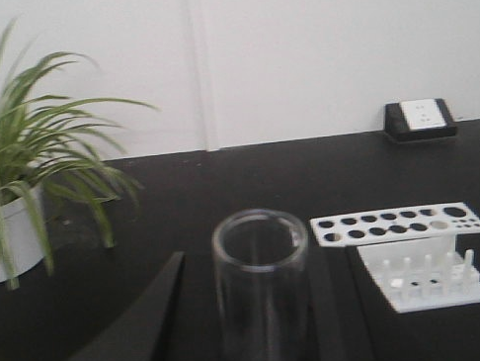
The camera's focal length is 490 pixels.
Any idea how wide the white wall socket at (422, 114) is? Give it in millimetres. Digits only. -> 86
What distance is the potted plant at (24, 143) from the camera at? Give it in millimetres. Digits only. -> 704
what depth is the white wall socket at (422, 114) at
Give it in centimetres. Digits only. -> 116.0
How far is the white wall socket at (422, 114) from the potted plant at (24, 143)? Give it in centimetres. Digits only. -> 85.7
